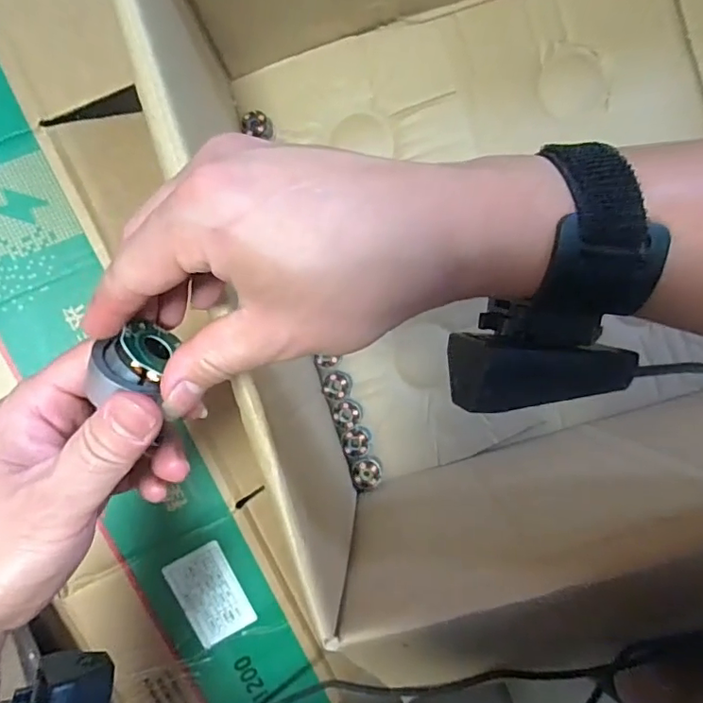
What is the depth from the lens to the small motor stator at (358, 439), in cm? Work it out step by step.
Opposite edges: (356, 426), (356, 457)
Real size across the view ≈ 3.2 cm
Size in pixels = 457 − 426 = 31 px
Focal length ≈ 530 px
Distance from the camera = focal length × real size ÷ size in pixels = 530 × 3.2 ÷ 31 = 54.7 cm
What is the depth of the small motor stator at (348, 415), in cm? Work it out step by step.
Opposite edges: (331, 413), (362, 413)
Real size across the view ≈ 3.1 cm
Size in pixels = 362 − 331 = 31 px
Distance from the camera = focal length × real size ÷ size in pixels = 530 × 3.1 ÷ 31 = 53.0 cm
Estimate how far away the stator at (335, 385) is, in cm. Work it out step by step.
Opposite edges: (321, 385), (351, 385)
Real size across the view ≈ 3.1 cm
Size in pixels = 351 − 321 = 30 px
Distance from the camera = focal length × real size ÷ size in pixels = 530 × 3.1 ÷ 30 = 54.8 cm
